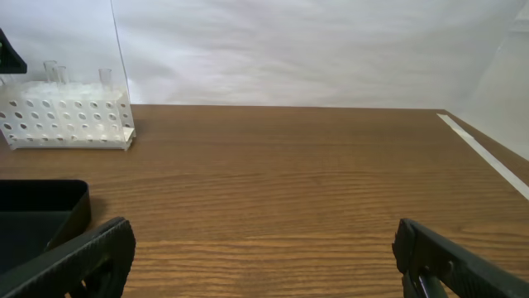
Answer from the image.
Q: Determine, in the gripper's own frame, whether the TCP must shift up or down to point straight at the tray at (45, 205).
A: down
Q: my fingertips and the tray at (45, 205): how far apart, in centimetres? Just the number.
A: 34.0
